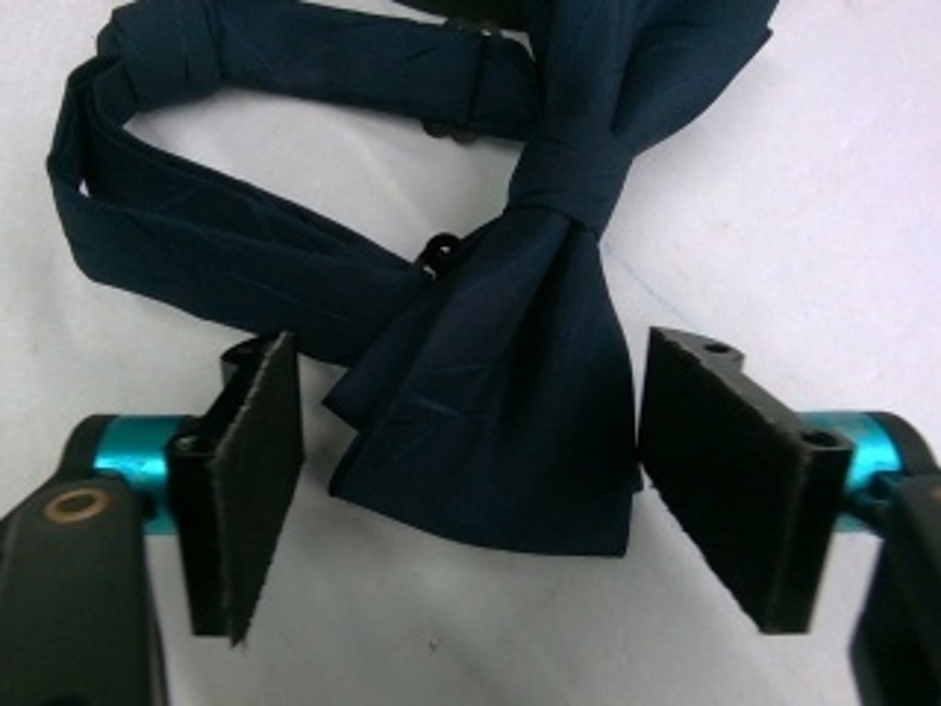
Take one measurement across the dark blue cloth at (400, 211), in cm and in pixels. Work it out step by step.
Real size: about 9.0 cm
Edge pixels: (59, 117), (598, 266)
Size in pixels = sqrt((598 - 59)^2 + (266 - 117)^2) = 559 px
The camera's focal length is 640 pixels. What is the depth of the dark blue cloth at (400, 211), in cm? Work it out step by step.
Depth = focal length * real size / size in pixels = 640 * 9.0 / 559 = 10.3 cm
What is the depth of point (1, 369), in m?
0.11
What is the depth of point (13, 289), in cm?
11.5
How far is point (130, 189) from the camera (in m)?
0.11
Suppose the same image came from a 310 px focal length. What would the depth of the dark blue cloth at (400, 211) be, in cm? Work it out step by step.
Depth = focal length * real size / size in pixels = 310 * 9.0 / 559 = 5.0 cm
